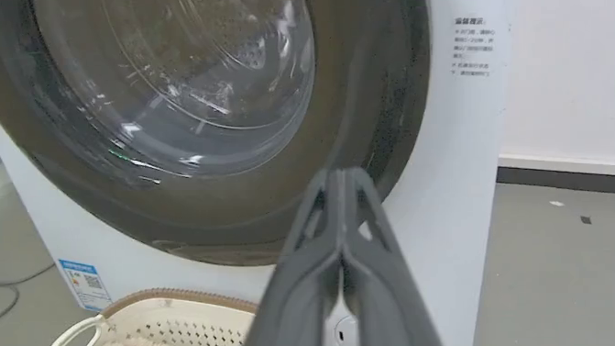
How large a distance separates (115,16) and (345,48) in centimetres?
27.9

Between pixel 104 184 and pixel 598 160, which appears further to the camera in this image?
pixel 598 160

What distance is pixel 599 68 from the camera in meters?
0.776

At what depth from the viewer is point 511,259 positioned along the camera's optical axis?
797 mm

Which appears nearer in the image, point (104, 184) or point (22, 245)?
point (104, 184)

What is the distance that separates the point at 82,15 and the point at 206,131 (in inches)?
7.11

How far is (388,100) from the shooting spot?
349 millimetres

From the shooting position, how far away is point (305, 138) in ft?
1.394

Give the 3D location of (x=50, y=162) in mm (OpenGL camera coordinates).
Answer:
(-298, 12, -532)

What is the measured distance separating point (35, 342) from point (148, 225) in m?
0.421

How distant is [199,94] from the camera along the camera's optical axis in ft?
1.683

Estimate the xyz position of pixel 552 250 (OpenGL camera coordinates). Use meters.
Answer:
(0.453, -0.144, -0.804)

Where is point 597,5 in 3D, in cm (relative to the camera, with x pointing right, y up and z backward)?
(49.9, 28.7, -72.4)

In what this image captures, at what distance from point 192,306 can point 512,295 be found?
1.679 feet

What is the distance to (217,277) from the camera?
1.961 feet

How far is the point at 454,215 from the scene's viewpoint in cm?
43.5

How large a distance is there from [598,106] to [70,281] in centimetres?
98.3

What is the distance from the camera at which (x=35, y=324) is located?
2.646ft

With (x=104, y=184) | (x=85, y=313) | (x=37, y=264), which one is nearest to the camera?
(x=104, y=184)

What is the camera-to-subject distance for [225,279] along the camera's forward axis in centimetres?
59.5

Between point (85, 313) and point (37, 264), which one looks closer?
point (85, 313)

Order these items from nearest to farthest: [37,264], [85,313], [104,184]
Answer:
[104,184] < [85,313] < [37,264]

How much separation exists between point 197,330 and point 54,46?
39.7 centimetres
